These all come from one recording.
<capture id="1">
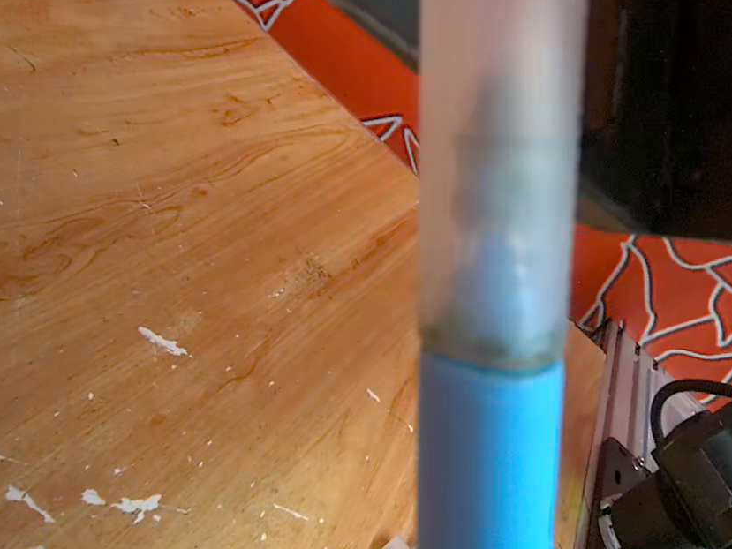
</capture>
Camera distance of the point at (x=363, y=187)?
59.3 centimetres from the camera.

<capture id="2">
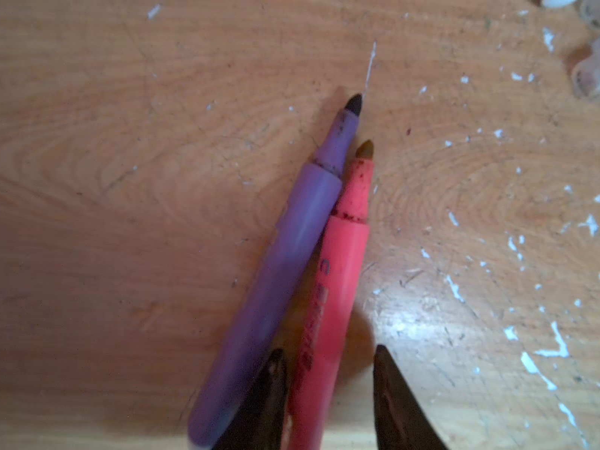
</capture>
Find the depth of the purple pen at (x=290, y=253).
Roughly 8.3 centimetres.

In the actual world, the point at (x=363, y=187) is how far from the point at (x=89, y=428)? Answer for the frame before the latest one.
Roughly 34.1 centimetres.

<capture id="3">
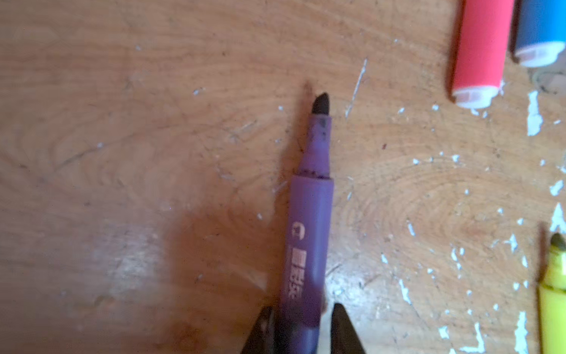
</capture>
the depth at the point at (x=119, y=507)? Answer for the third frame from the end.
Somewhere near 30.1 centimetres.

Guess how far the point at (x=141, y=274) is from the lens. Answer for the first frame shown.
39.0 centimetres from the camera.

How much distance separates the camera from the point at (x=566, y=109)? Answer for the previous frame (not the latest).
I'd say 8.8 centimetres.

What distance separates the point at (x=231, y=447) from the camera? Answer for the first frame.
The camera is 34.6 centimetres from the point at (x=231, y=447).

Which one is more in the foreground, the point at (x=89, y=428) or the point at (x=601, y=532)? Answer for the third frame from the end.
Closer: the point at (x=89, y=428)

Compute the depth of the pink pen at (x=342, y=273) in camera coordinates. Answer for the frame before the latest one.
Close to 8.2 centimetres.

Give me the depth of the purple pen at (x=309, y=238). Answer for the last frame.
Roughly 8.3 centimetres.

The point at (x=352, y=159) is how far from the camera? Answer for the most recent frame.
I'd estimate 9.8 centimetres.

